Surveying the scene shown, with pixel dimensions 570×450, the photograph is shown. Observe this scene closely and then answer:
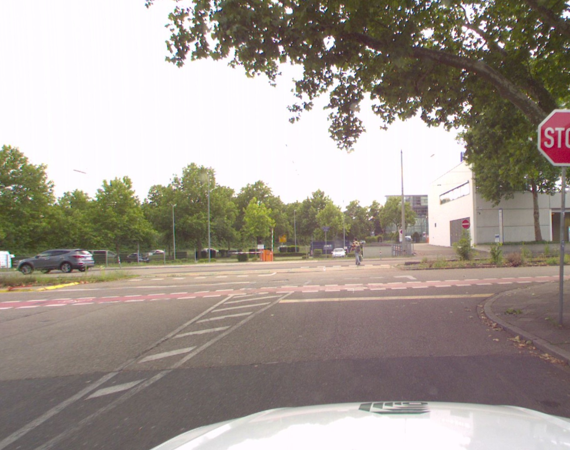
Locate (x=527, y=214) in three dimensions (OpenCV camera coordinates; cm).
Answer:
(2620, -125, 4110)

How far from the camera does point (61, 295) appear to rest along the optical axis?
17.3 m

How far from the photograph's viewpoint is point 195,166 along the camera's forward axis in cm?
8487

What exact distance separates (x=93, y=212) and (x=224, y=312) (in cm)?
6747

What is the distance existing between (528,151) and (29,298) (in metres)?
16.8

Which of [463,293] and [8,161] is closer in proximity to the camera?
[463,293]

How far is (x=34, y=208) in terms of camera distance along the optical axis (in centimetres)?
6623

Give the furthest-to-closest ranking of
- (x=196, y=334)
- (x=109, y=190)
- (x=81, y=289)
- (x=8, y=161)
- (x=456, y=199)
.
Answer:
(x=109, y=190), (x=8, y=161), (x=456, y=199), (x=81, y=289), (x=196, y=334)

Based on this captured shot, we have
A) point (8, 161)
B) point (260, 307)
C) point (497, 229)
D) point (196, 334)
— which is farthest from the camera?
point (8, 161)

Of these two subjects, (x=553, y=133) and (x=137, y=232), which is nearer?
(x=553, y=133)

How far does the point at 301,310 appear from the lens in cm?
929

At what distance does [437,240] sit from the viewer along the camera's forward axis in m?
59.1

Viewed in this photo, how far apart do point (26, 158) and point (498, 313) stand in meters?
71.3

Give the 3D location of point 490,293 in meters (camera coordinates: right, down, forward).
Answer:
(5.68, 1.88, 10.62)

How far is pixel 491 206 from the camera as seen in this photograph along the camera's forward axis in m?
34.3

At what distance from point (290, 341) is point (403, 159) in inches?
1336

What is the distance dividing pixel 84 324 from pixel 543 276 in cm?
1426

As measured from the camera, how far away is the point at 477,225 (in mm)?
41957

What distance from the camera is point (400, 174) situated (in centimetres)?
3752

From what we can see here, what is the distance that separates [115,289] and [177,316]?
9.24 m

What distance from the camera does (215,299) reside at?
12.6 metres

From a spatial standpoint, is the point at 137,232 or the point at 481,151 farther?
the point at 137,232

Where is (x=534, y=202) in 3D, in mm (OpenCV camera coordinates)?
(23623, -2251, 35830)
